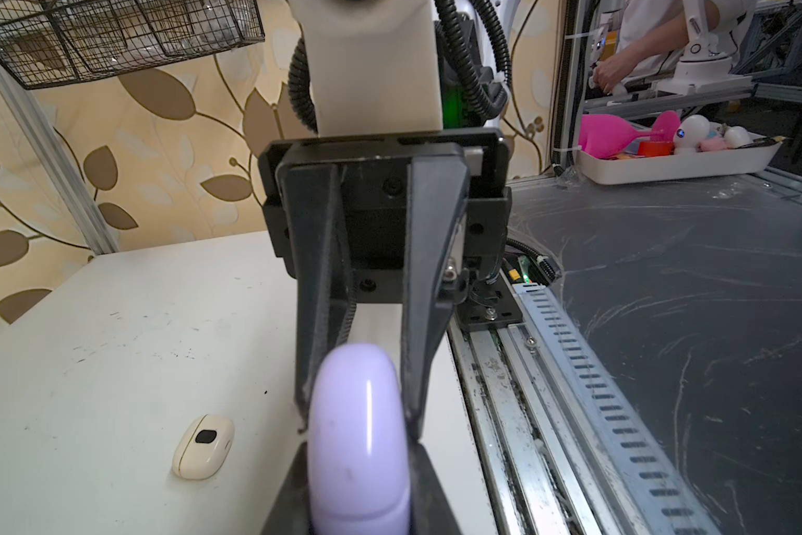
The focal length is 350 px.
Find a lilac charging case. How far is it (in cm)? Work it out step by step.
Location: (357, 439)
Edges: (308, 462), (407, 459)
Span in the image = sqrt((407 - 308)**2 + (462 - 459)**2) = 99 px
Actual span ~ 2.2 cm
Distance = focal length * actual span / span in the image = 350 * 2.2 / 99 = 7.8 cm
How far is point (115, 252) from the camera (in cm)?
81.1
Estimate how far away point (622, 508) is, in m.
0.232
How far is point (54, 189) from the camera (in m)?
0.715
